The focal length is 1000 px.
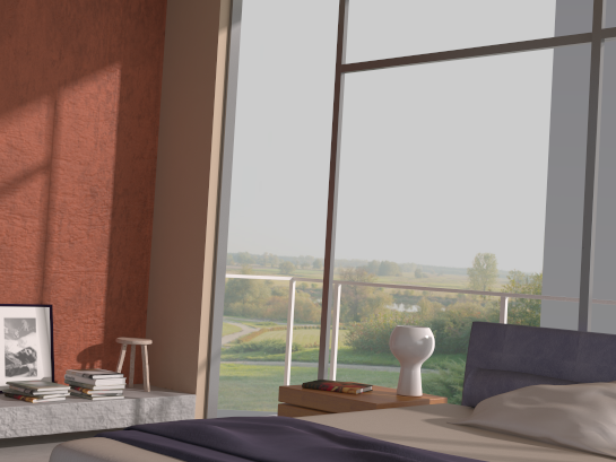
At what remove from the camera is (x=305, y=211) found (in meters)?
23.9

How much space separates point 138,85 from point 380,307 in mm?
17598

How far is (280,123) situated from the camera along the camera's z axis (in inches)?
940

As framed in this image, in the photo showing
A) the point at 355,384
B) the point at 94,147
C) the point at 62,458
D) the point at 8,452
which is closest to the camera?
the point at 62,458

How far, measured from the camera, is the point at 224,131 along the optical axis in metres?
6.78

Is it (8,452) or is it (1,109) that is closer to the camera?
(8,452)

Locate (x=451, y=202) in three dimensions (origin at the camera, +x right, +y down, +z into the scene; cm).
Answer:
(346, -68, 2440)

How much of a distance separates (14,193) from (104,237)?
758 mm

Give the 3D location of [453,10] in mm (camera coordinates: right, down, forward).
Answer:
(3539, -5364, 24531)

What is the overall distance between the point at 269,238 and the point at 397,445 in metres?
20.4

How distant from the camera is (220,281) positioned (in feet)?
22.2

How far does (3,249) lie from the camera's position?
20.5ft

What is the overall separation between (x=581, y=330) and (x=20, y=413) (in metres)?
3.12

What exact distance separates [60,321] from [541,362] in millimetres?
3329

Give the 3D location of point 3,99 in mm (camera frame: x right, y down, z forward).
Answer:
(-1910, -824, 6212)

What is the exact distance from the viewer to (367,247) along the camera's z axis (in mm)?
24095

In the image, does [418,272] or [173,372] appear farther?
[418,272]

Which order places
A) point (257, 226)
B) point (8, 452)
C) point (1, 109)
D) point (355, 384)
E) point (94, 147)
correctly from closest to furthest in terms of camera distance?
point (355, 384)
point (8, 452)
point (1, 109)
point (94, 147)
point (257, 226)

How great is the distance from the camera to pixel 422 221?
79.7ft

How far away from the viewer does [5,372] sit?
6.16 metres

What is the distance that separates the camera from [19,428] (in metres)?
5.69

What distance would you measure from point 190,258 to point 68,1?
1.89m

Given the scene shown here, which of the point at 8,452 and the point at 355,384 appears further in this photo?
the point at 8,452
